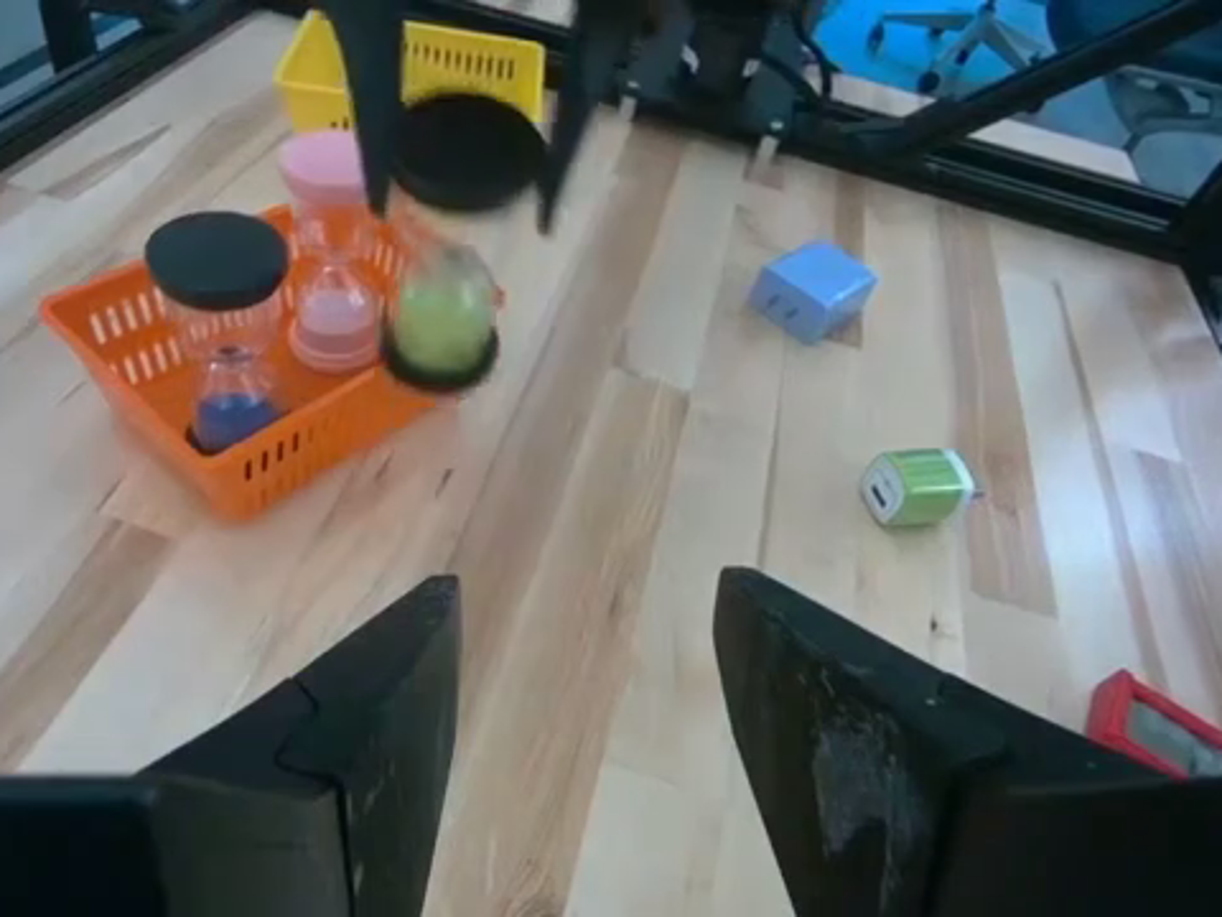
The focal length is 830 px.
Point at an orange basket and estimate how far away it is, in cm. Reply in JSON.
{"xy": [105, 317], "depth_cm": 32.9}
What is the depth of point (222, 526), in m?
0.33
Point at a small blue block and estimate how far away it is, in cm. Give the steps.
Location: (813, 284)
Endpoints: (774, 262), (854, 318)
Span in the image = sqrt((854 - 774)^2 + (318 - 262)^2) = 98 px
Real span ≈ 5.5 cm
Distance = focal length * real span / span in the image = 830 * 5.5 / 98 = 46.6 cm
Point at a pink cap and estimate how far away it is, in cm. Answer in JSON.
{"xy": [322, 166], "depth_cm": 32.6}
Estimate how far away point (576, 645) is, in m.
0.31
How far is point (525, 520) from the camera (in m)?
0.35
